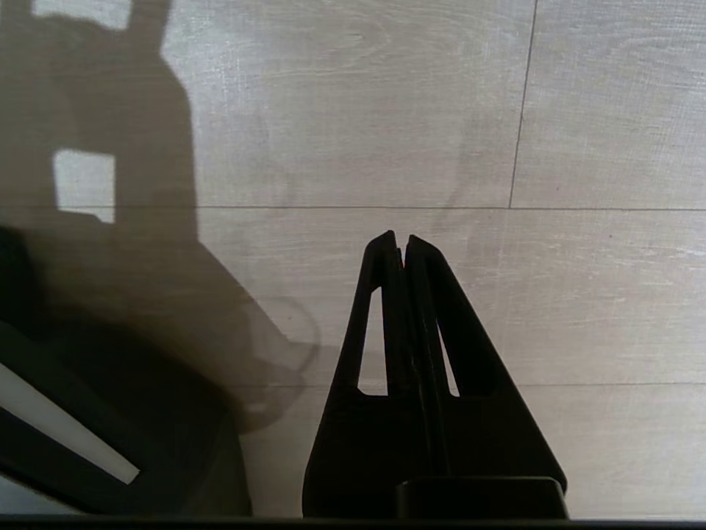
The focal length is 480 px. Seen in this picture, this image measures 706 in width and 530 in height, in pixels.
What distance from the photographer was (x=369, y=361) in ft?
1.595

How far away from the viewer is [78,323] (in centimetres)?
47.2

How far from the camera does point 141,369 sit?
46.6 centimetres

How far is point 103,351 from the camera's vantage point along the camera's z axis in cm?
47.1

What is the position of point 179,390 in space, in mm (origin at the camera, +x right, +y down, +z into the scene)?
(-170, 123, 468)

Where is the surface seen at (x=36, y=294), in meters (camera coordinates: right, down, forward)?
(-0.301, 0.028, 0.455)

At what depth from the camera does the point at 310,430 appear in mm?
520

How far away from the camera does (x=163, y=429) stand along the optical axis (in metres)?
0.416

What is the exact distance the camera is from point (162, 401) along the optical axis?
44.5 centimetres

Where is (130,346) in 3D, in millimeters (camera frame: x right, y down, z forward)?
(-224, 82, 480)

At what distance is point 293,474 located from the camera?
54.8 cm

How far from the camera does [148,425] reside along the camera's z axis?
40.9 cm
